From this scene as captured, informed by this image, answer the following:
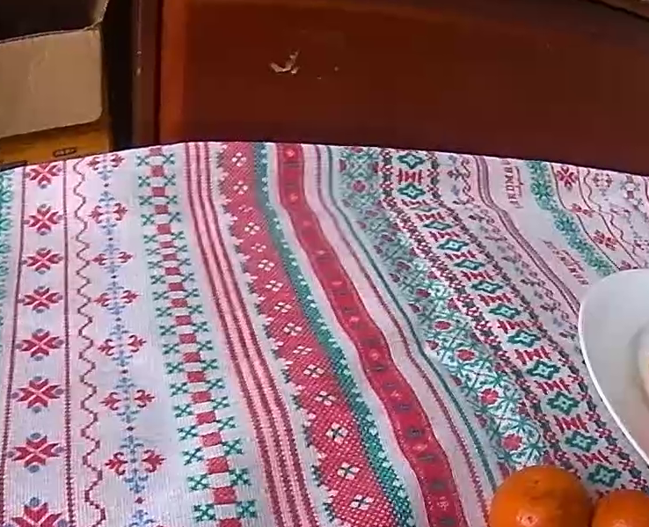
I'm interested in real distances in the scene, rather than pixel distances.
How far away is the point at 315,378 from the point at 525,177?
233mm

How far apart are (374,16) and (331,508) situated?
0.256 m

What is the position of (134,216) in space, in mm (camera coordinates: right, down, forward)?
(-91, -25, 308)

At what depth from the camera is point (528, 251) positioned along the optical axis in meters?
0.347

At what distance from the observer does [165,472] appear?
7.51 inches

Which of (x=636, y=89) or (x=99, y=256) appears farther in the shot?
(x=636, y=89)

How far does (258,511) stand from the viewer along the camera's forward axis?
18.5cm

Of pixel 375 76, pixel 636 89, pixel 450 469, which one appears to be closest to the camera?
pixel 450 469

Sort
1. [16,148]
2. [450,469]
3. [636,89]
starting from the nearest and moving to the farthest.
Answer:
1. [450,469]
2. [636,89]
3. [16,148]

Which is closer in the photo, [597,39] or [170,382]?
[170,382]

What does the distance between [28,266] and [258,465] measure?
5.93 inches

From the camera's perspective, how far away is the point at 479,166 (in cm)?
39.0

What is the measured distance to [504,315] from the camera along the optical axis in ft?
0.931

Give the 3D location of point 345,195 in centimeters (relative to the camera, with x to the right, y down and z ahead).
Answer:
(1.1, -3.7, 35.5)

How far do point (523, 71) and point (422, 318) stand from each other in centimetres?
19.1

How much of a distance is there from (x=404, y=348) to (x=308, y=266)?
0.213 feet

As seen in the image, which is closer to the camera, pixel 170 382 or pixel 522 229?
pixel 170 382

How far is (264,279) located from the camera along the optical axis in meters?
0.289

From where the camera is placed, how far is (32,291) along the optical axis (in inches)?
10.30

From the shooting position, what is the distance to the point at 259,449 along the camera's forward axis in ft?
0.667

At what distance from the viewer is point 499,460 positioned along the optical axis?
21.7 centimetres

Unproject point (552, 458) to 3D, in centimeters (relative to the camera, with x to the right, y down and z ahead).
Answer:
(8.3, 6.7, 21.8)

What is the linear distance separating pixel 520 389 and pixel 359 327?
6.9 cm
